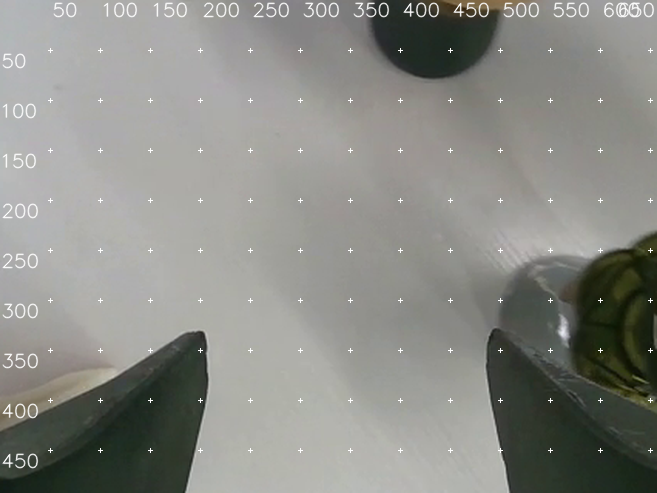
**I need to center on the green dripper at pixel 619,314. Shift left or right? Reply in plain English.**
Right, that's it.

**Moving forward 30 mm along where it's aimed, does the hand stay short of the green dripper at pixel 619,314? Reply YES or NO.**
YES.

